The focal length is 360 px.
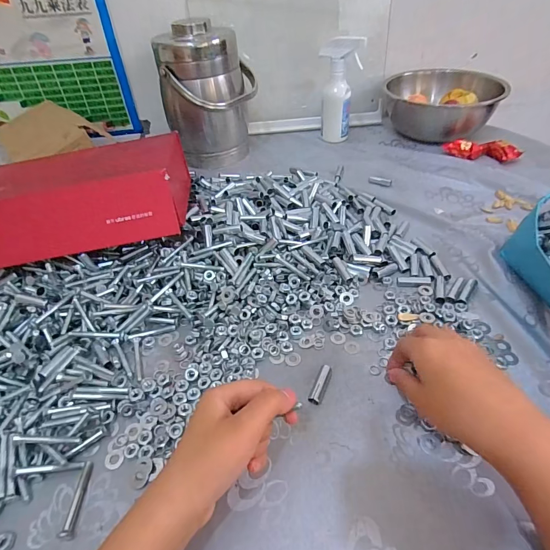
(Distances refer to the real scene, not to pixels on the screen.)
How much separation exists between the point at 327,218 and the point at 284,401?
1.079 feet

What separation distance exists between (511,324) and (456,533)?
0.734ft

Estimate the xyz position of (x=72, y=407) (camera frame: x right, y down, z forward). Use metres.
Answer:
(-0.196, 0.128, 0.350)

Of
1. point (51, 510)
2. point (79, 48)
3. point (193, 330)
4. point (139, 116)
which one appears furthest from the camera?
point (139, 116)

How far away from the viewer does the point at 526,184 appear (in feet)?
1.97

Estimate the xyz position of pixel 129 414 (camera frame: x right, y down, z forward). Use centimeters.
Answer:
(-13.9, 13.2, 34.4)

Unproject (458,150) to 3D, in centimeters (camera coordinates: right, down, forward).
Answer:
(34.3, -23.2, 67.6)

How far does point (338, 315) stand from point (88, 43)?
0.72 meters

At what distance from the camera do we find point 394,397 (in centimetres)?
34.2

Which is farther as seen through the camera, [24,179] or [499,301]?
[24,179]

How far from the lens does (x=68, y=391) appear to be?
36.0 cm

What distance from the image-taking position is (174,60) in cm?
62.7

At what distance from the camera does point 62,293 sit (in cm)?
42.9

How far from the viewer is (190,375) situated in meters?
0.37

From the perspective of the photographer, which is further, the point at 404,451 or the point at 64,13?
the point at 64,13

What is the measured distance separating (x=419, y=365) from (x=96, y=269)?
397 millimetres

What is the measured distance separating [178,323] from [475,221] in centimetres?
44.8

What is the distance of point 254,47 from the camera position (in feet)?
2.51

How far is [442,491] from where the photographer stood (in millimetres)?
284

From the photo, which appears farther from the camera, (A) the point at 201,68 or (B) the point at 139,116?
(B) the point at 139,116

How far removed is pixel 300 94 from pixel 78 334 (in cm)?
69.5

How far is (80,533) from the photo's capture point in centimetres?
27.9

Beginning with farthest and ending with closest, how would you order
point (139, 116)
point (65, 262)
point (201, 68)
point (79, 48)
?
point (139, 116)
point (79, 48)
point (201, 68)
point (65, 262)
